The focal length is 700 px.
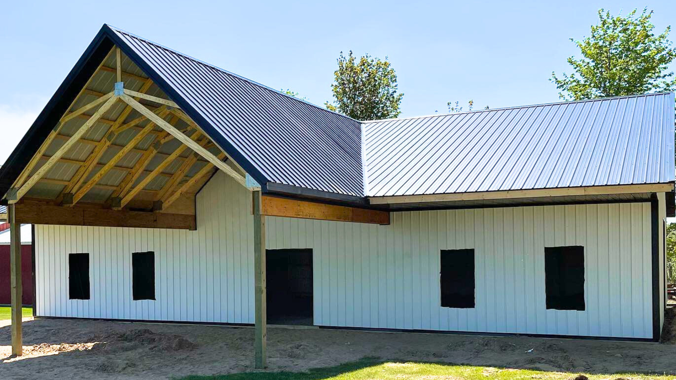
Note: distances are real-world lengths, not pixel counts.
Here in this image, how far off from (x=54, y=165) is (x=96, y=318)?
18.5 feet

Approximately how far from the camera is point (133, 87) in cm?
1264

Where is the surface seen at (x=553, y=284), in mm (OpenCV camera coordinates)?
(4052, 1772, 13211)

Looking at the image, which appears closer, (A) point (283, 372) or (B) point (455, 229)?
(A) point (283, 372)

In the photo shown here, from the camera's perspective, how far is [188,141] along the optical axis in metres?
11.2

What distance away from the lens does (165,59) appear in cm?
1218

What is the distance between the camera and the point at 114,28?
11.5 metres

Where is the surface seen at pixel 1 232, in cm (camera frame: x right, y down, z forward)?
(-1191, 149, 2483)

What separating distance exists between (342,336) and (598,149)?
6.14 metres

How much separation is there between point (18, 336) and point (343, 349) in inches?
227

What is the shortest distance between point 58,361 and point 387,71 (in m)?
30.1

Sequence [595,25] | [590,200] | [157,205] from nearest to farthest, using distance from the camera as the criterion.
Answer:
1. [590,200]
2. [157,205]
3. [595,25]

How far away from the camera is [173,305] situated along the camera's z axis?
662 inches

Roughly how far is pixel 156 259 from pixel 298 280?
385 cm

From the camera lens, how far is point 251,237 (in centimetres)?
1616

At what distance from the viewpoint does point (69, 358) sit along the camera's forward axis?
39.8 ft

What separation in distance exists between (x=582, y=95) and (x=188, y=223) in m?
21.2

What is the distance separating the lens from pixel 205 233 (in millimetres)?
16641

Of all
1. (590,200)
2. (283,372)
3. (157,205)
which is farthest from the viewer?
(157,205)

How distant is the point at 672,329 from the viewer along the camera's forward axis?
44.0 ft

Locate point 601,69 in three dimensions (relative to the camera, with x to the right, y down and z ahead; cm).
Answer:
(1167, -535, 3108)

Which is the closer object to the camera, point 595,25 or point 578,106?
point 578,106

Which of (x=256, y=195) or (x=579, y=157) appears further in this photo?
(x=579, y=157)
